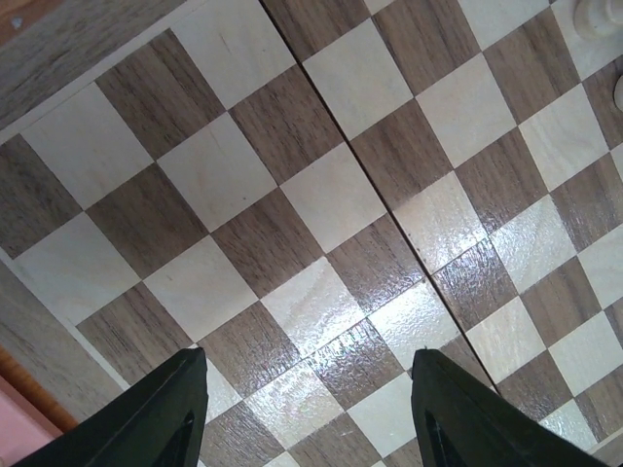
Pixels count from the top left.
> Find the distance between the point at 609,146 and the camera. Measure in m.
0.149 m
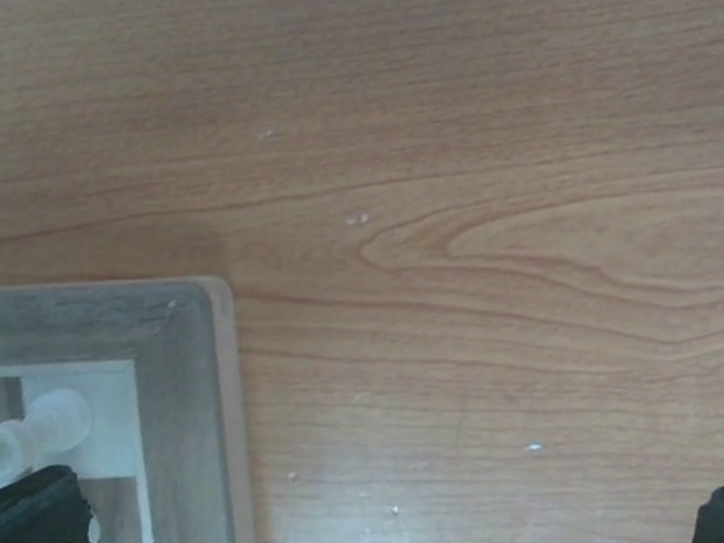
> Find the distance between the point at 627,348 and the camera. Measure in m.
0.189 m
